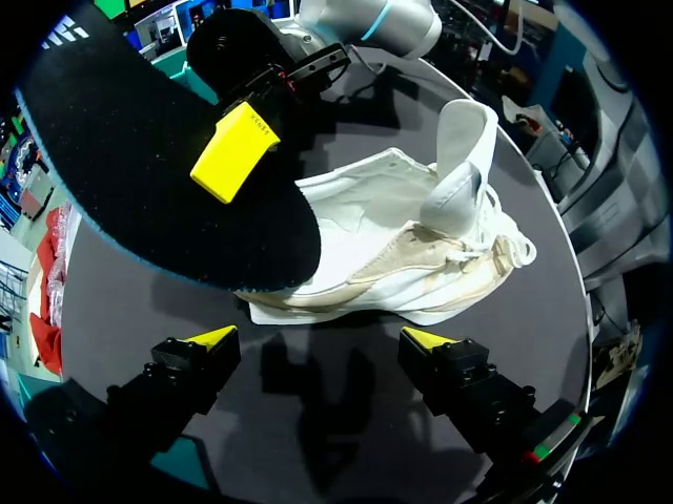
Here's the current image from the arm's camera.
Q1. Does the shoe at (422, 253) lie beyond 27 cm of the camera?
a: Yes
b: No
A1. b

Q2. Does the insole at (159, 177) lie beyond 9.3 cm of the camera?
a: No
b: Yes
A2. a

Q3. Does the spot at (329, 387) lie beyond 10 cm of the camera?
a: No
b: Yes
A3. b

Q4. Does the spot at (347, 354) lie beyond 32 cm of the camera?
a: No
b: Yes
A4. a

